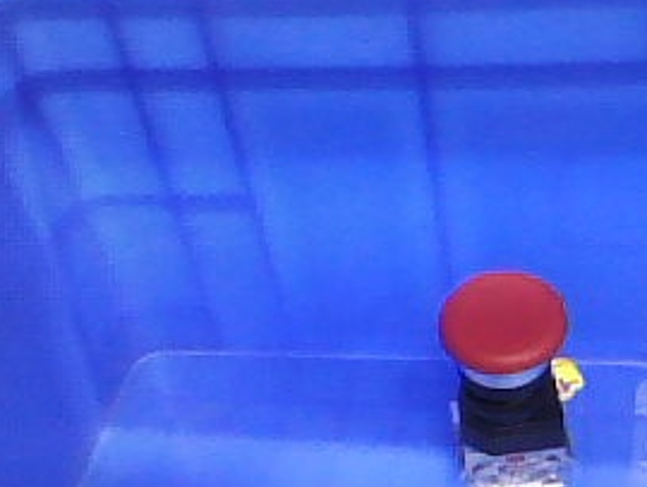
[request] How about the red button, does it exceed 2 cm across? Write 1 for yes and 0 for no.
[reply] 1
